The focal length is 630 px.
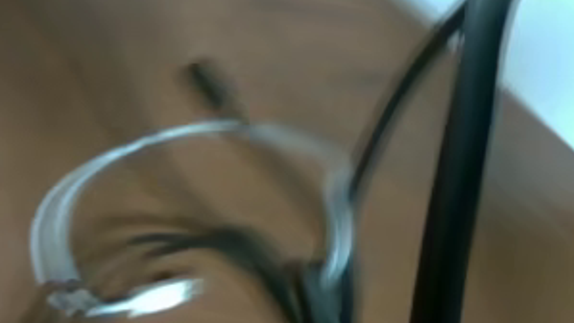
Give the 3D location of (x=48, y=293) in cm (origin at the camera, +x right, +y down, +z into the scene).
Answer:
(-10.7, 6.0, 30.1)

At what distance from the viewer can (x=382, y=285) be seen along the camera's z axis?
48.2cm

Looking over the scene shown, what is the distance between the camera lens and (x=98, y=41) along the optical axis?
13.41 inches

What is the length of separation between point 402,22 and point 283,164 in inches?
8.67

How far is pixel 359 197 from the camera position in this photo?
0.48 metres

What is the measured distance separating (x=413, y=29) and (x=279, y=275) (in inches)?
11.44

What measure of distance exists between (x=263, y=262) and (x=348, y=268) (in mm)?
86

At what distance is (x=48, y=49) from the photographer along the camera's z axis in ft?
1.05

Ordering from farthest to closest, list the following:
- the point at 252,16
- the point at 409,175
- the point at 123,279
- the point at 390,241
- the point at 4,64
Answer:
1. the point at 409,175
2. the point at 390,241
3. the point at 252,16
4. the point at 123,279
5. the point at 4,64

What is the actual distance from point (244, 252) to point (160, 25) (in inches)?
5.58

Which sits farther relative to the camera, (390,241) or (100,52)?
(390,241)

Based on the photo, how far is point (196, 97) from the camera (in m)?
0.38

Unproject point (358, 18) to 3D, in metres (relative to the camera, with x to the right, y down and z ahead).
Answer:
(0.060, -0.118, 0.515)

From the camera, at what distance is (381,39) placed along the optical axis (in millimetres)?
534

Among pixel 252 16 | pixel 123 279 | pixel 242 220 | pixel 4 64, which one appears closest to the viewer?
pixel 4 64

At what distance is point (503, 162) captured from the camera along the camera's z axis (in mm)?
678

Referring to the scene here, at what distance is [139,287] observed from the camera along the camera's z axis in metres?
0.33

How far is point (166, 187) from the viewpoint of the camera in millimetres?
356

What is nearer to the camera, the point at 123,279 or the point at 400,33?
the point at 123,279

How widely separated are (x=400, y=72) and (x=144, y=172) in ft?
0.93

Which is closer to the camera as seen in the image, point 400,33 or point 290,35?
point 290,35

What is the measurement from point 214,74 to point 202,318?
0.476ft

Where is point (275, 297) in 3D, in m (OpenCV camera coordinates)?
(-0.006, 0.086, 0.400)
